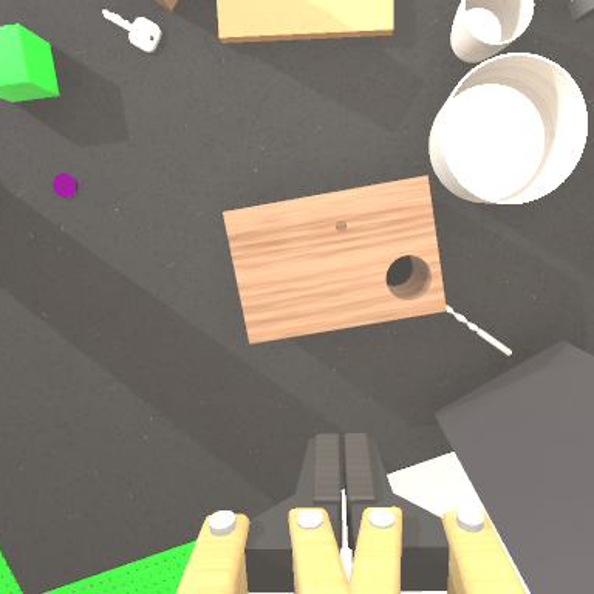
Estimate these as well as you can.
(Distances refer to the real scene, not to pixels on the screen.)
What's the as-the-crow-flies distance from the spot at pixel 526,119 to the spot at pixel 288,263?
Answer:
Roughly 23.1 centimeters.
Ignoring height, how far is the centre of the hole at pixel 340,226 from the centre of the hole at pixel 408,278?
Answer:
Roughly 5.9 centimeters.
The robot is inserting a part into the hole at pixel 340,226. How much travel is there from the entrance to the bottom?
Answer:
Roughly 0.8 centimeters.
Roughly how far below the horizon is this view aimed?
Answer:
Roughly 80°.
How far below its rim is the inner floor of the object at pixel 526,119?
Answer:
Roughly 5.6 centimeters.
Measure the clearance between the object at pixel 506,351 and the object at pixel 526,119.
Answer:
Roughly 8.8 centimeters.
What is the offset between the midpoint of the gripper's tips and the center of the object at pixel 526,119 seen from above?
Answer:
Roughly 17.3 centimeters.
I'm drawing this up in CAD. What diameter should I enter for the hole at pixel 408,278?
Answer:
Roughly 3.2 centimeters.
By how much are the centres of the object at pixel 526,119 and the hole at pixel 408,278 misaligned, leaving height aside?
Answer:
Roughly 12.6 centimeters.
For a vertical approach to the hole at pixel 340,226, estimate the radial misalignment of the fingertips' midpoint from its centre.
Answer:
Roughly 5.2 centimeters.
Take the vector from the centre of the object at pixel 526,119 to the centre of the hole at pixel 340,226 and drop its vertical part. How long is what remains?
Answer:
Roughly 13.9 centimeters.
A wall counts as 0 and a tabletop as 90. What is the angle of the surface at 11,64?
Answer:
Roughly 90°.
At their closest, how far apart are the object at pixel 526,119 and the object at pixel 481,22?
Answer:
Roughly 0.8 centimeters.
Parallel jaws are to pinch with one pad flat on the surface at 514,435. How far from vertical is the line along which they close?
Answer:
Roughly 90°.
